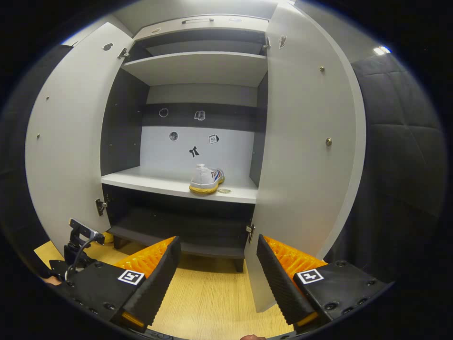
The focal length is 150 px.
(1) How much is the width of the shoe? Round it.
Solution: Something like 6 cm.
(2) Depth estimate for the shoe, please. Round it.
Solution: Approximately 34 cm.
